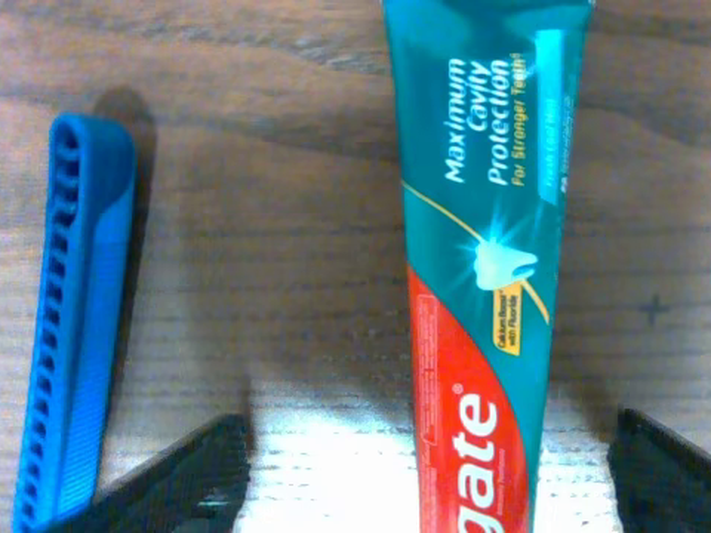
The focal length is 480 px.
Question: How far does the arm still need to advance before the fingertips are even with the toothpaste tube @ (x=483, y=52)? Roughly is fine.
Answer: Around 1cm forward.

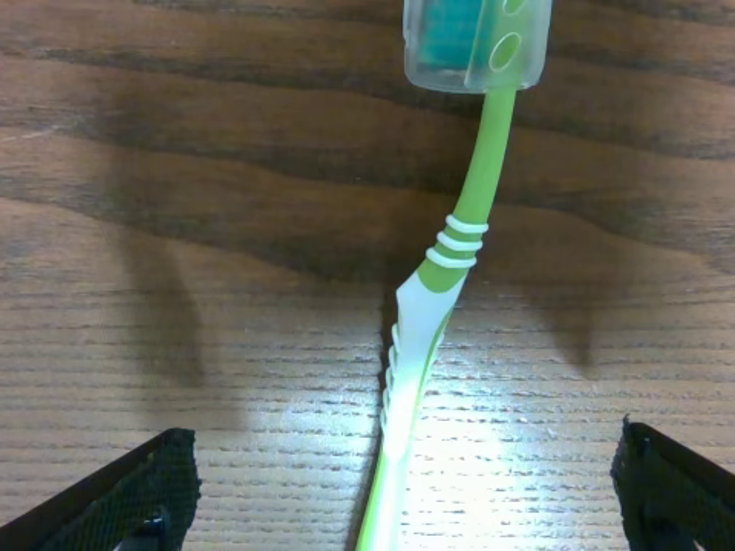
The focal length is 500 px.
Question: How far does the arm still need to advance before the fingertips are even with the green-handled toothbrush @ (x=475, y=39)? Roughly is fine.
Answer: Around 2cm forward.

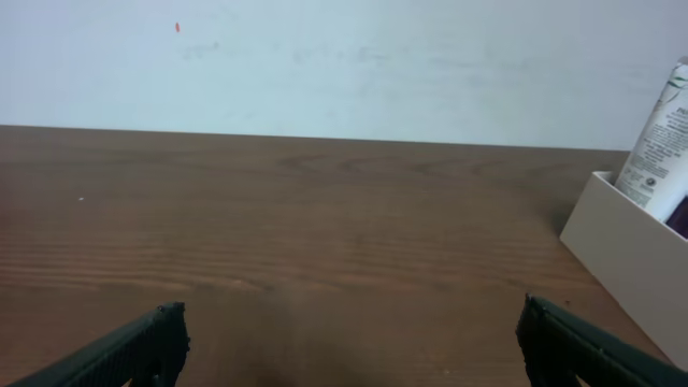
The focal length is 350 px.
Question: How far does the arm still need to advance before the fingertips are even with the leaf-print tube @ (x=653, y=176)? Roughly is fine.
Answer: Around 22cm forward.

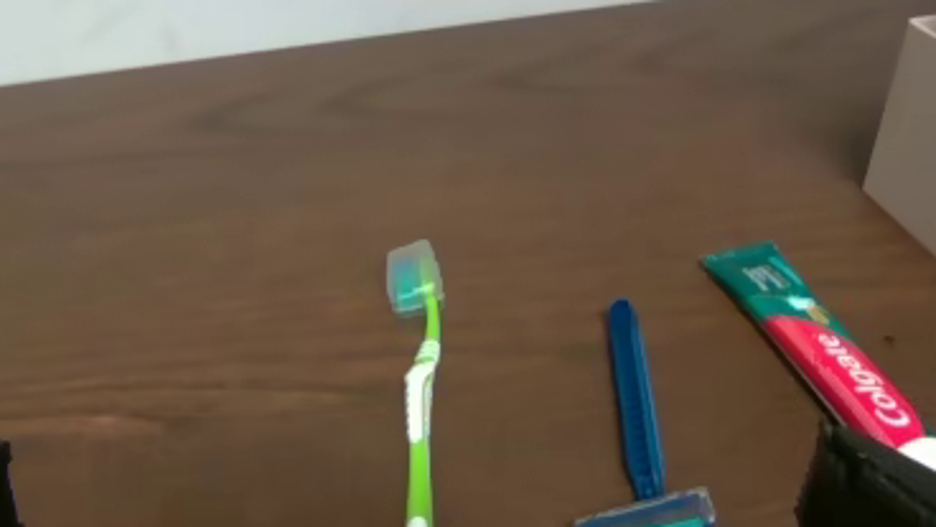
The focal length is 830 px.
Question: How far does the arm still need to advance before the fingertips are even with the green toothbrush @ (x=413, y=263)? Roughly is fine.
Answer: Around 25cm forward.

